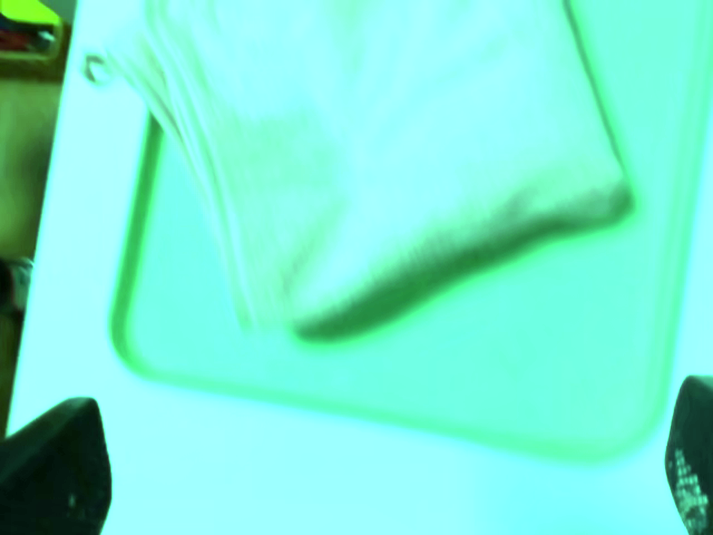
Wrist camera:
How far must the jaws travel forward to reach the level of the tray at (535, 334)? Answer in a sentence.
Depth-wise, along the approach, the tray at (535, 334) lies in front of the fingers by 16.4 cm.
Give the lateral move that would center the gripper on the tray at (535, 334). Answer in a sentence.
The arm's lateral step to align the jaws with the tray at (535, 334) is 7.4 cm right.
